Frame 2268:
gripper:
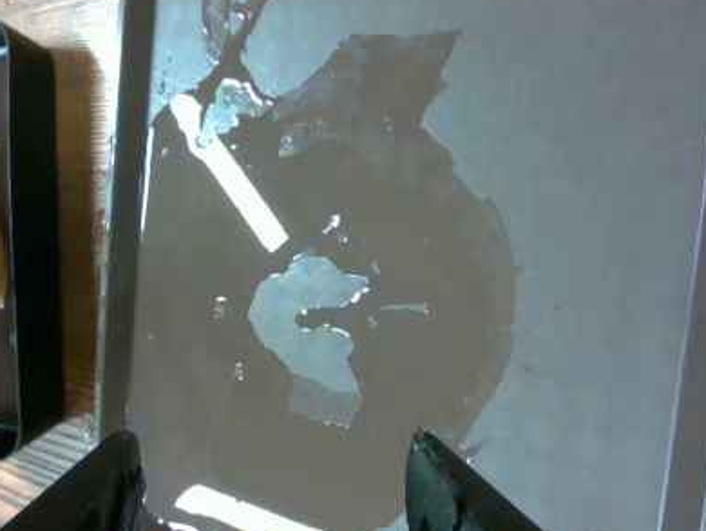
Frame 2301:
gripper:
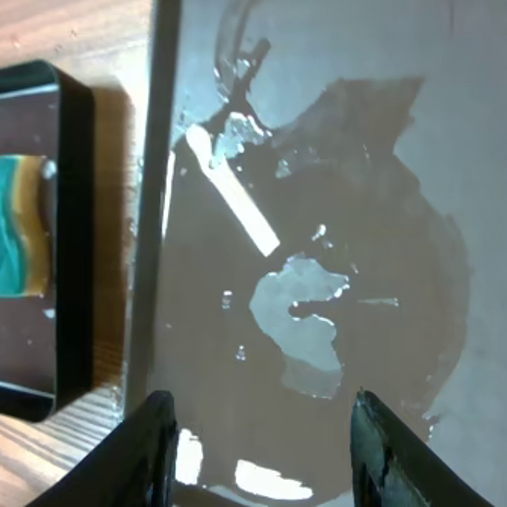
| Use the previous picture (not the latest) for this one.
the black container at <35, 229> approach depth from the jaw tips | 259 mm |
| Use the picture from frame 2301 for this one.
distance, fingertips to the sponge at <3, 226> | 356 mm |
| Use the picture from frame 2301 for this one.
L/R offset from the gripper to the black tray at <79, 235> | left by 142 mm |
